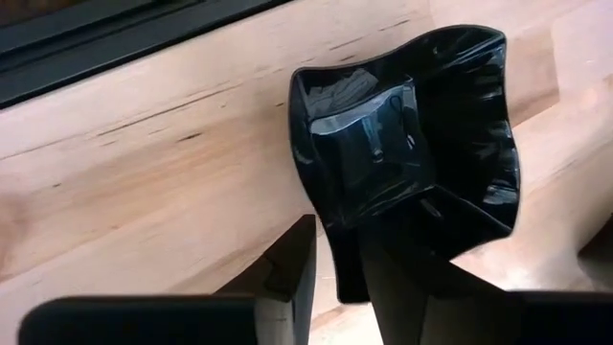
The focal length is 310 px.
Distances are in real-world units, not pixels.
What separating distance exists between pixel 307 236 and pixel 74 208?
8.7 cm

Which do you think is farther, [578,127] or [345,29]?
[578,127]

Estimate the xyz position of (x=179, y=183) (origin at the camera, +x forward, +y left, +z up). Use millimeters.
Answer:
(118, 51, -4)

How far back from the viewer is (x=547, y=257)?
19.4cm

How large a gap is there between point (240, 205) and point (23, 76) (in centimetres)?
8.3

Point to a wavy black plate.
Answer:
(412,144)

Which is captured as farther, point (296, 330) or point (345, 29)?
point (345, 29)

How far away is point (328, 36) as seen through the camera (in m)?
0.126

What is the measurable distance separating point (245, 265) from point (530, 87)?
0.171 metres

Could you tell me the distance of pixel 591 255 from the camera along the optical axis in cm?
19.6

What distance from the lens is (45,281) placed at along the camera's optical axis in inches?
4.37

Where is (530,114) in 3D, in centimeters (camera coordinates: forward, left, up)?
(16.7, -11.9, 3.2)

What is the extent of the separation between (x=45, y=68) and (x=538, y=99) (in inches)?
8.69

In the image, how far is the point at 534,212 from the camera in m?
0.182

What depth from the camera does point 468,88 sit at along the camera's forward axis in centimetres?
11.6

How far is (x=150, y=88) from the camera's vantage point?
11.0 centimetres

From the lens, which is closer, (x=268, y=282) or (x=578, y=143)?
(x=268, y=282)

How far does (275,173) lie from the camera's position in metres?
0.129
